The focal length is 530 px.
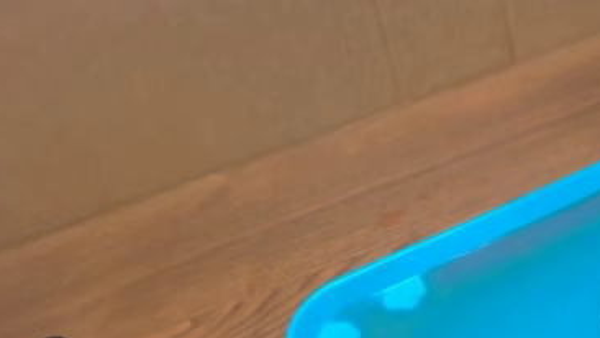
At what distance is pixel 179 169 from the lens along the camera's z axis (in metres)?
0.63

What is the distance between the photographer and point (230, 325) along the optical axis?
0.38 m

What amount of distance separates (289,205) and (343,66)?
0.20 metres

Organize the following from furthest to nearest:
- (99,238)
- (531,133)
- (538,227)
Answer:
(99,238), (531,133), (538,227)

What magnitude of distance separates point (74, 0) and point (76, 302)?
0.29 metres

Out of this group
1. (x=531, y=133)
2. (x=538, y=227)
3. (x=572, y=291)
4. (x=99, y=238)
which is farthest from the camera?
(x=99, y=238)

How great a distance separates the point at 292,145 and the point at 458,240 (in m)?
0.28

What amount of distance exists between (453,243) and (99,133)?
0.41m

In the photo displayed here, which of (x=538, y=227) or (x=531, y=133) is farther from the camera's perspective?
(x=531, y=133)

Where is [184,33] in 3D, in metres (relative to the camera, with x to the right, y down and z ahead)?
(-0.119, -0.141, 0.567)

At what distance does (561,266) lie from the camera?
12.49 inches

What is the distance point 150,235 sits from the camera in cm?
54.2

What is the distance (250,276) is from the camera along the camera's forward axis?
1.392 feet

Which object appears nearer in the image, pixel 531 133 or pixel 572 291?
pixel 572 291

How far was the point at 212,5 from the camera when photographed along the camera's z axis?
559mm

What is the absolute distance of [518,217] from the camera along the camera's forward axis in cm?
36.6

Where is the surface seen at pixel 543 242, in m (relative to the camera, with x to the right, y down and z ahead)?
(0.161, 0.048, 0.341)

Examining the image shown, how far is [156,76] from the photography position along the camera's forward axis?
581mm

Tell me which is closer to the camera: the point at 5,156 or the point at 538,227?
the point at 538,227

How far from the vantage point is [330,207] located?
47.0cm

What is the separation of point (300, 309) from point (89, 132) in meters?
0.36

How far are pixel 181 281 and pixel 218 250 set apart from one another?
0.137 feet

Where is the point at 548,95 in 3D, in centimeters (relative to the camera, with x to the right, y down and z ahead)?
(24.5, -7.2, 50.9)
